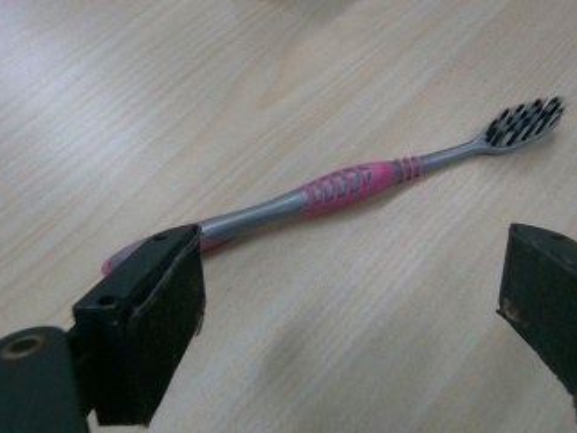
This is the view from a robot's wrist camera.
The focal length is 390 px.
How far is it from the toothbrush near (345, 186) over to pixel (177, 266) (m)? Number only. 0.078
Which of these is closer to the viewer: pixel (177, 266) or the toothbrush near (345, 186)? pixel (177, 266)
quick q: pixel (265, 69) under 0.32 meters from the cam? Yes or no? yes
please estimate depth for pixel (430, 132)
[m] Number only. 0.159
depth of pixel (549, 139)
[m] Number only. 0.144
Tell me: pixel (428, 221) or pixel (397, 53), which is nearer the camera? pixel (428, 221)
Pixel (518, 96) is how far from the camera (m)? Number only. 0.158
